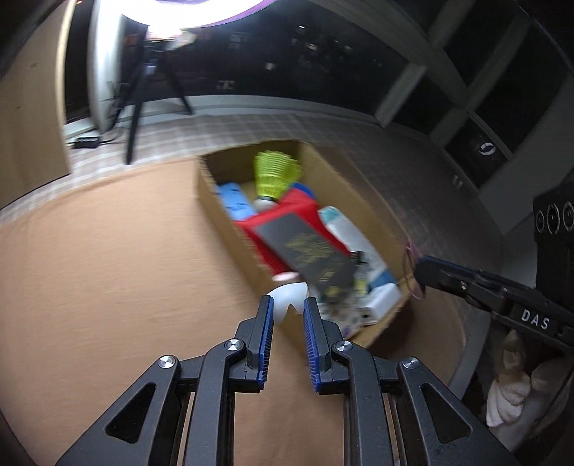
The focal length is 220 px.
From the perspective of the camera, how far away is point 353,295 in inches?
8.20

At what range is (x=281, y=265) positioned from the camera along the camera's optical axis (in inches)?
8.04

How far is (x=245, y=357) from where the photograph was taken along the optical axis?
0.078 meters

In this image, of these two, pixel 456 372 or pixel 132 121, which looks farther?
pixel 456 372

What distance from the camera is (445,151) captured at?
1063mm

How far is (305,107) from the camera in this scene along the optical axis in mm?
529

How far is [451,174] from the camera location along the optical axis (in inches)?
34.09

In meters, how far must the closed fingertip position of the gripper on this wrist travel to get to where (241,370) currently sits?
0.063

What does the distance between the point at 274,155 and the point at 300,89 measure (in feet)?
1.300

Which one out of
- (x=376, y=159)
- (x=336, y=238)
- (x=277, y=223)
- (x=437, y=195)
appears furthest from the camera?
(x=437, y=195)

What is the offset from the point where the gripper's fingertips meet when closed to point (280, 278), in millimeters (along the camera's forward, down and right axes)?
(63, -5, -7)

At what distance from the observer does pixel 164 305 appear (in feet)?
0.617

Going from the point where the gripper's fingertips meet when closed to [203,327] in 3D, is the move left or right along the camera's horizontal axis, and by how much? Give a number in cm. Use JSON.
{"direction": "left", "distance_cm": 8.2}

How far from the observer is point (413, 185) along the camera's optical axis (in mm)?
541

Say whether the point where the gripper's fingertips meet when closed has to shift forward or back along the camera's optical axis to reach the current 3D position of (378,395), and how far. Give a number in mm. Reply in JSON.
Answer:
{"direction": "back", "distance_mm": 77}

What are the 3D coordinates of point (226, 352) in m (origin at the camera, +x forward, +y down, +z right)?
(0.075, 0.041, -0.024)

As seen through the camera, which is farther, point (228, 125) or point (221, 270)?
point (228, 125)

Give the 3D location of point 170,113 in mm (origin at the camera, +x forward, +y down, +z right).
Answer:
(349, -272, -242)

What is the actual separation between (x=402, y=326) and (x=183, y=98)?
54.0 centimetres

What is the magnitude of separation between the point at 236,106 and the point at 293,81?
0.178 metres

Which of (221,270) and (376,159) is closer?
(221,270)

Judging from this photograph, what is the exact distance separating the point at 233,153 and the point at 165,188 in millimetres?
103

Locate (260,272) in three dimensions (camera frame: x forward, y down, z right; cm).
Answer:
(18.9, 2.4, -2.4)

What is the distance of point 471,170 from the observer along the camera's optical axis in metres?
0.976

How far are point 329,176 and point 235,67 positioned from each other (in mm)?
349

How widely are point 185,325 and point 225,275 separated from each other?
0.069 metres

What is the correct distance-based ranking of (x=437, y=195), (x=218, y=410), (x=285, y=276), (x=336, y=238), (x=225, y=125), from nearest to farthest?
1. (x=218, y=410)
2. (x=285, y=276)
3. (x=336, y=238)
4. (x=225, y=125)
5. (x=437, y=195)
